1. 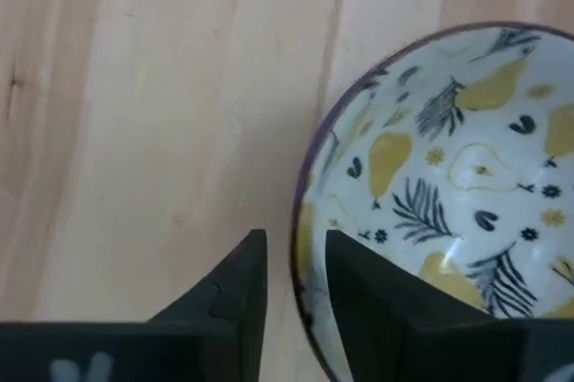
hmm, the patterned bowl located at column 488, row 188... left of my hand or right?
Right
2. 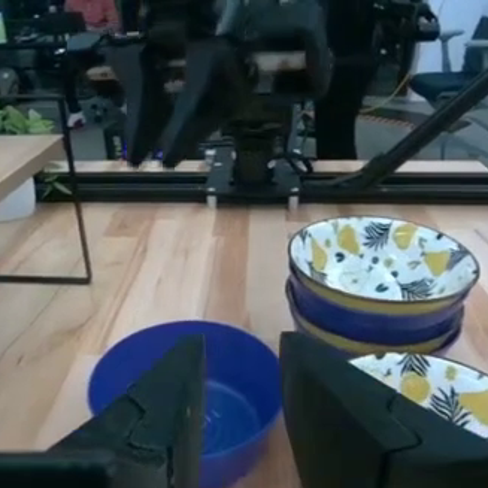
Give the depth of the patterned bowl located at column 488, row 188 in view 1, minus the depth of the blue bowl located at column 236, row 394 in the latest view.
-19 cm
